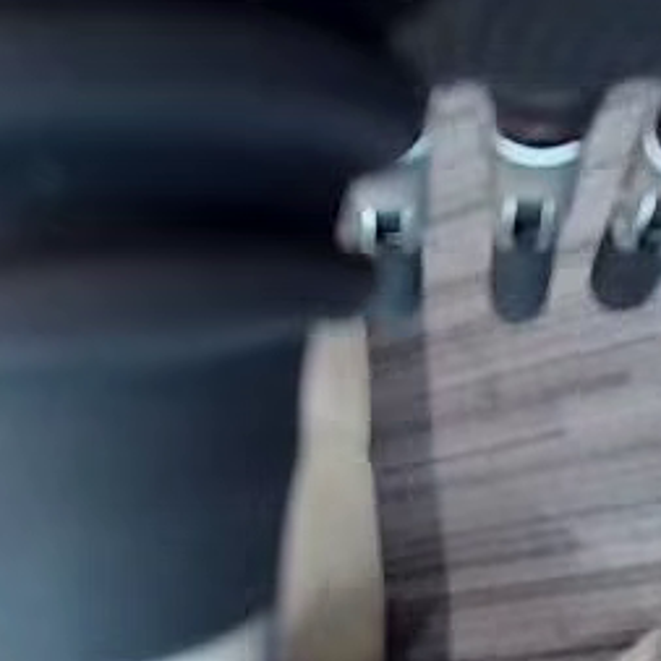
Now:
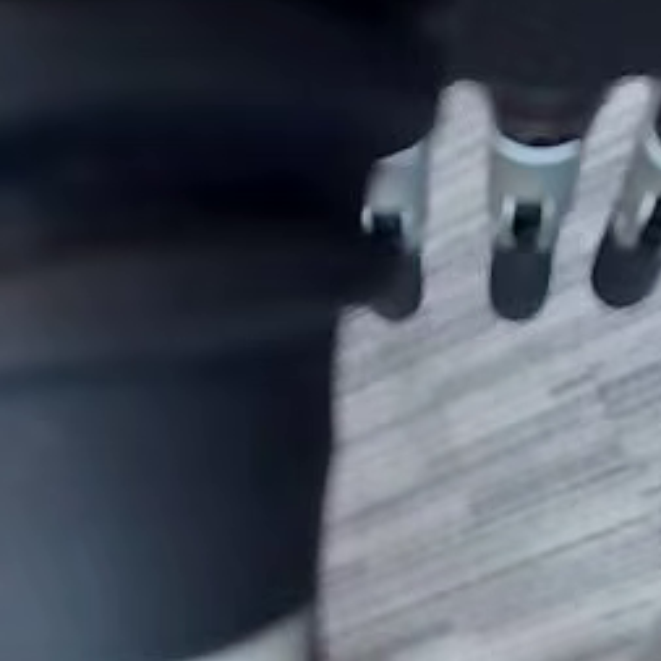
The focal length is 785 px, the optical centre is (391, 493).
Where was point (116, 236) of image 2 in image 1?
on the gripper
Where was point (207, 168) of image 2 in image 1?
on the gripper
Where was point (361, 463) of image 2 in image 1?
hidden
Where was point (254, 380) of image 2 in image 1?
on the gripper
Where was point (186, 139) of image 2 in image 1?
on the gripper
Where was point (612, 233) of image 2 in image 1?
on the gripper
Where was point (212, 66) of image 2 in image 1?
on the gripper
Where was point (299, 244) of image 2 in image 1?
on the gripper
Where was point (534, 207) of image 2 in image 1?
on the gripper
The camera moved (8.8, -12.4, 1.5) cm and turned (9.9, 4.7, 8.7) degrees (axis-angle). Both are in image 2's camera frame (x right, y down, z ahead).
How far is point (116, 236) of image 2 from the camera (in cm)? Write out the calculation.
Match in image 1: it moves with the camera, so can't triangulate
Depth ≈ 4.9 cm
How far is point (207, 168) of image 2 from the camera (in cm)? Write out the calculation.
Match in image 1: it moves with the camera, so can't triangulate
Depth ≈ 4.9 cm
